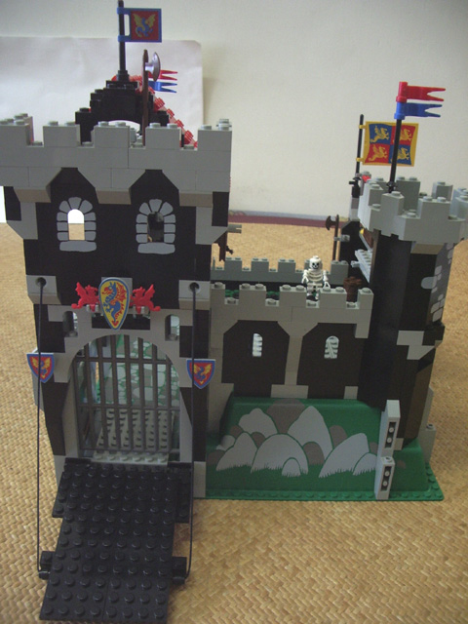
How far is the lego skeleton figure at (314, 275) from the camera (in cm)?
54.5
